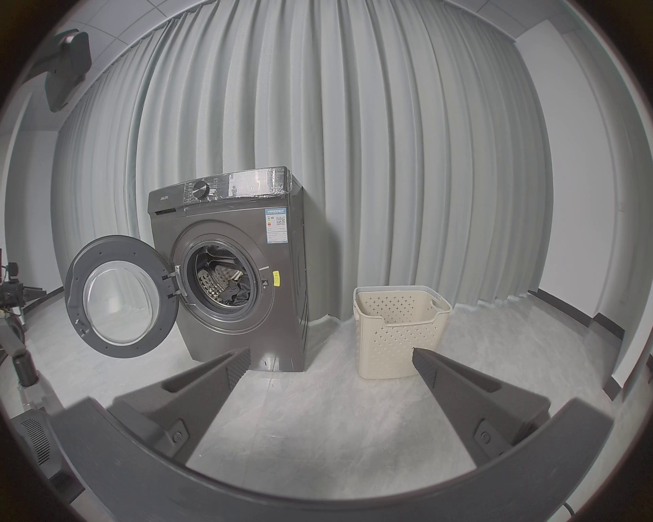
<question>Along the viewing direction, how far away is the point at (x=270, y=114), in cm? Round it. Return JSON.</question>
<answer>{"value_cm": 78}</answer>
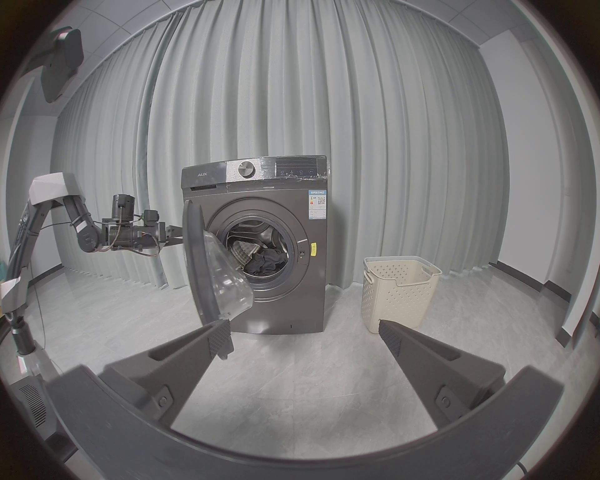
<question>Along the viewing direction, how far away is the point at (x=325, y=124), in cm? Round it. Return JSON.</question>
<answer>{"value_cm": 89}</answer>
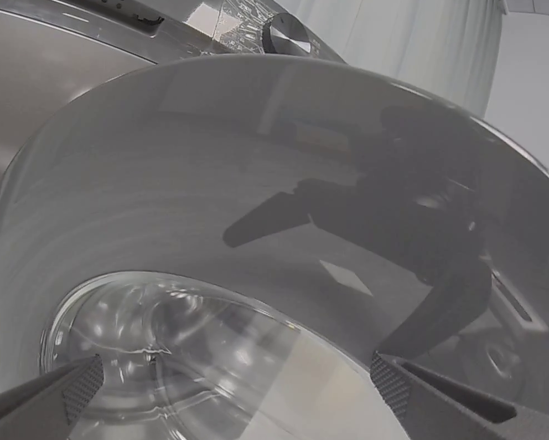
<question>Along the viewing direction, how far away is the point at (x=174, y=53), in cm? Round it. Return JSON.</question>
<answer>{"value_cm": 22}</answer>
